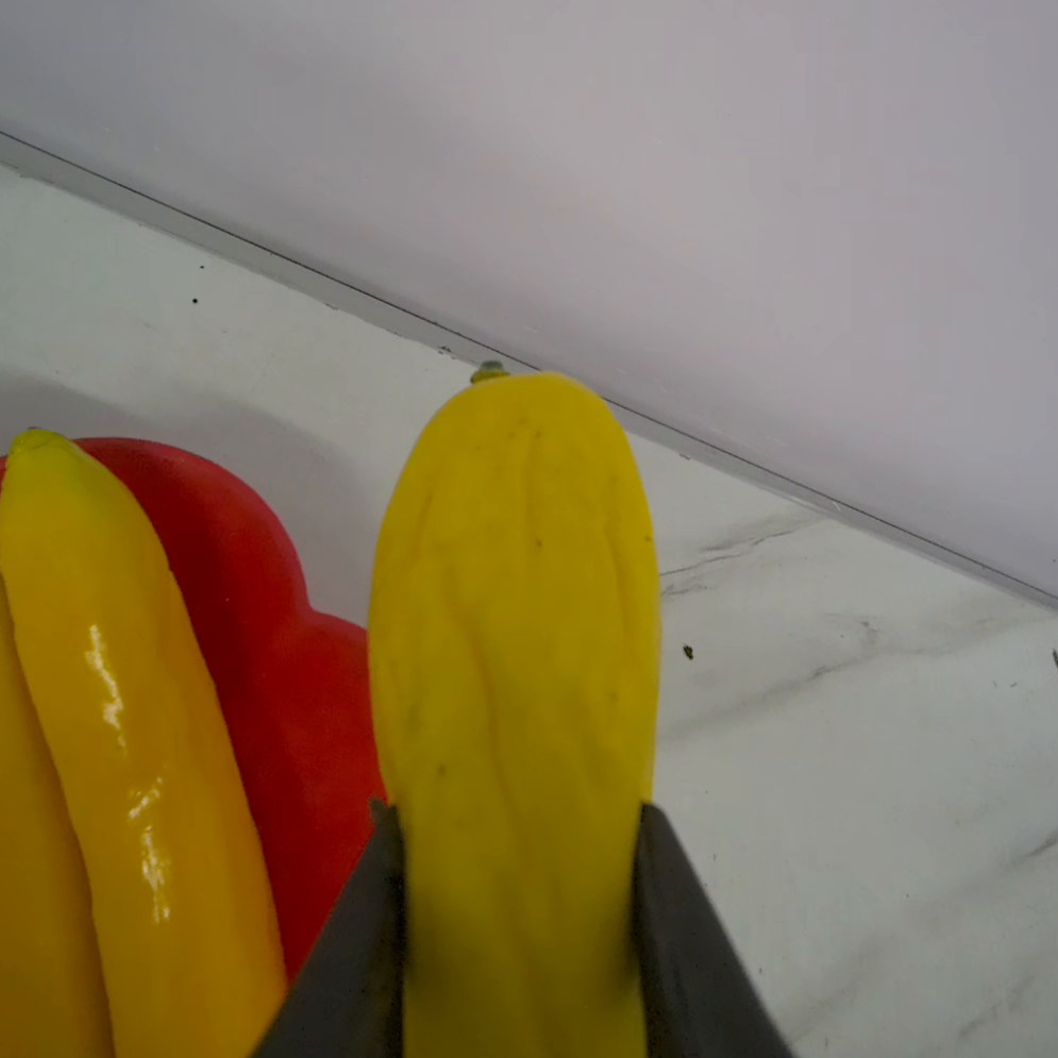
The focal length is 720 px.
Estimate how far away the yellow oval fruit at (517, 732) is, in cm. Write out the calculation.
Physical size ≈ 3.5 cm
Endpoints: (375, 732), (654, 732)
Apparent size = 654 − 375 = 279 px
Depth = focal length × physical size / apparent size = 720 × 3.5 / 279 = 9.0 cm
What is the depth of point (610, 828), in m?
0.082
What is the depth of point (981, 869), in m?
0.286
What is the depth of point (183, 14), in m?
0.265
